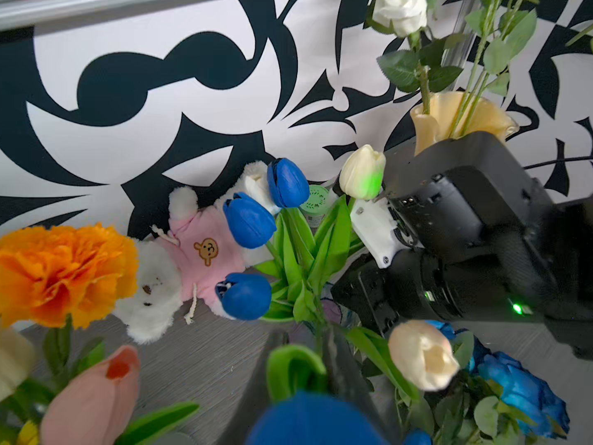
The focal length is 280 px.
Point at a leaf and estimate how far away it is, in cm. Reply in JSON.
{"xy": [293, 364], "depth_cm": 7.4}
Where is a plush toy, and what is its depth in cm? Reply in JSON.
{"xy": [188, 250], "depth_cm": 43.1}
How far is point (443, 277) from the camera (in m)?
0.195
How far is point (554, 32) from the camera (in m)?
0.492
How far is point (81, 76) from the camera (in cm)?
31.1
